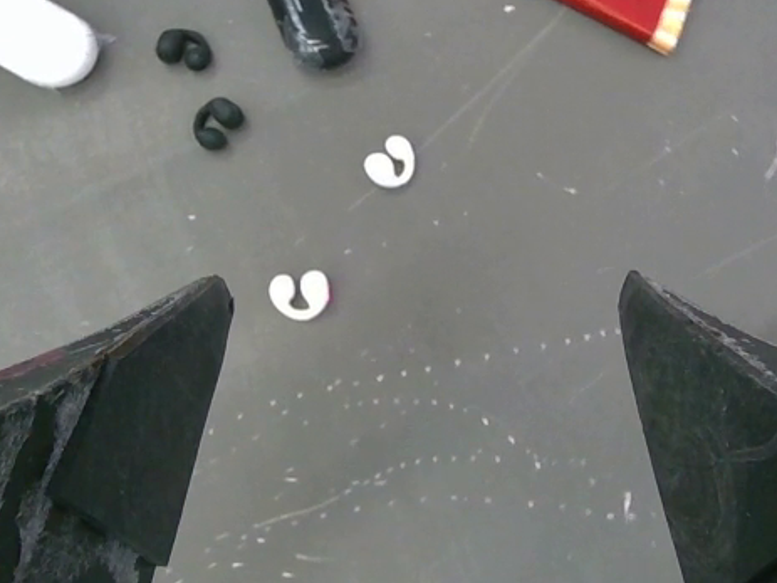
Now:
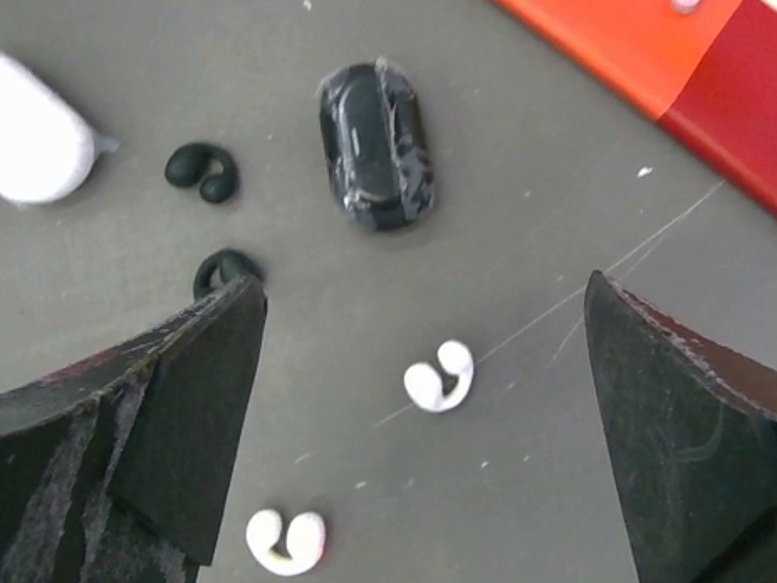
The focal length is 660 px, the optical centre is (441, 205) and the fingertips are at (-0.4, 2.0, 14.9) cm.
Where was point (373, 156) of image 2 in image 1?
[312, 11]
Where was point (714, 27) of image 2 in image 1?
out of view
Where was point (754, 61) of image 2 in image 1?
out of view
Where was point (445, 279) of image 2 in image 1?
[381, 100]
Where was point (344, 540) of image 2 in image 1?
[343, 291]
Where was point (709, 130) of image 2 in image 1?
out of view
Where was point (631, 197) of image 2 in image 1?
[503, 26]
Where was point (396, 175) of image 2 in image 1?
[331, 20]
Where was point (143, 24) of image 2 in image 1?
out of view
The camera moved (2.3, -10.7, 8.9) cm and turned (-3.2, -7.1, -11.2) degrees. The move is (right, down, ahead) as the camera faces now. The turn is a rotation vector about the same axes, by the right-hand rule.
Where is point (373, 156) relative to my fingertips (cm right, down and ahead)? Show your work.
Match in image 1: (312, 11)
Lens distortion: small
Corrected for the turn = (312, 11) rotated by (3.2, 7.1, 11.2) degrees = (437, -40)
Shift in y = -40 − 156 = -196 px
Pixels from centre = -40 − 205 = -245 px
Depth = (focal length × move down − pixels from centre × move ahead) ÷ shift = (660 × (-10.7) − (-245) × 8.9) ÷ (-196) = (-7062 − (-2180.5)) ÷ (-196) = -4881.5 ÷ (-196) = 24.9 cm
Right of the camera = (x − centre x) × depth ÷ focal length = (373 − 441) × 24.9 ÷ 660 = -2.6 cm
Down from the camera = (y − centre y) × depth ÷ focal length = (156 − 205) × 24.9 ÷ 660 = -1.8 cm
From the fingertips = (right, down, depth) − fingertips = (-2.6, -1.8, 24.9) − (-0.4, 2.0, 14.9) = (-2.2, -3.8, 10.0) cm
If I closed now, would that point be between the fingertips? no
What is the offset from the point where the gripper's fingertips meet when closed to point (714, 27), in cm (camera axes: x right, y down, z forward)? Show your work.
Match in image 1: out of view, so can't triangulate
Depth ≈ 29.0 cm
Right of the camera = (x − centre x) × depth ÷ focal length = (714 − 441) × 29.0 ÷ 660 = 12.0 cm
Down from the camera = (y − centre y) × depth ÷ focal length = (27 − 205) × 29.0 ÷ 660 = -7.8 cm
From the fingertips = (right, down, depth) − fingertips = (12.0, -7.8, 29.0) − (-0.4, 2.0, 14.9) = (12.4, -9.8, 14.1) cm
If I closed now, would that point be between the fingertips? no
